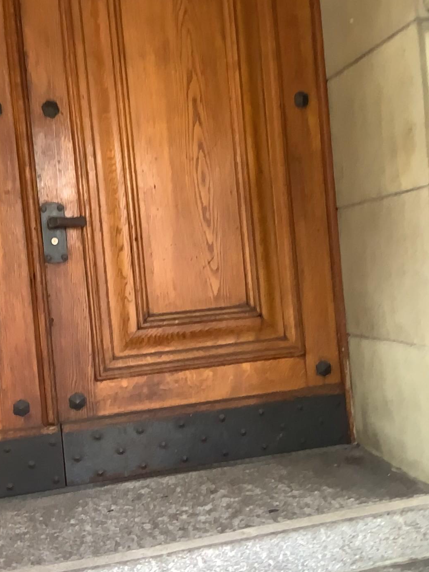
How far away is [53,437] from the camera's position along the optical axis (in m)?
2.41

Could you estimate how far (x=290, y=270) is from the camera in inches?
105

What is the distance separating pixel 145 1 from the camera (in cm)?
250

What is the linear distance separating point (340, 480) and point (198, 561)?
634 millimetres

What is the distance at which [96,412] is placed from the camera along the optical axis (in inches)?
97.2

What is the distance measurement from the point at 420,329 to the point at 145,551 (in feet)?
3.60

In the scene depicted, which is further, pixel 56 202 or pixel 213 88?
pixel 213 88

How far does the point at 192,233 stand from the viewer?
8.38ft

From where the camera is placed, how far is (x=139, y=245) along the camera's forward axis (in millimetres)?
2508

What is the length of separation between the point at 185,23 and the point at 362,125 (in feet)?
2.59

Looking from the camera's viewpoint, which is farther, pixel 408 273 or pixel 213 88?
pixel 213 88

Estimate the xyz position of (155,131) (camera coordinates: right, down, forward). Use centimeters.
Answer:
(-23, -59, 251)

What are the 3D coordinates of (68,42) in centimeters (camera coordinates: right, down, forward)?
(-54, -91, 242)

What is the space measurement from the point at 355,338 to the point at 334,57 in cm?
110

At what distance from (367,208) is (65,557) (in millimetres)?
1559

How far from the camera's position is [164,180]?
253 cm

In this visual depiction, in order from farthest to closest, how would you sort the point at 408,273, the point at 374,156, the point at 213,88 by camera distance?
the point at 213,88 > the point at 374,156 > the point at 408,273

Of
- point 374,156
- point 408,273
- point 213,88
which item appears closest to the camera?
point 408,273

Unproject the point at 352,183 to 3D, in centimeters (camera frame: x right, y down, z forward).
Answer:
(53, -39, 254)

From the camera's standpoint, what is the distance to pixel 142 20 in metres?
2.50

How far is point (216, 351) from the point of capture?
258cm

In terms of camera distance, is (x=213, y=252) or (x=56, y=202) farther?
(x=213, y=252)

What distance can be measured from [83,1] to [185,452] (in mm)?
1753
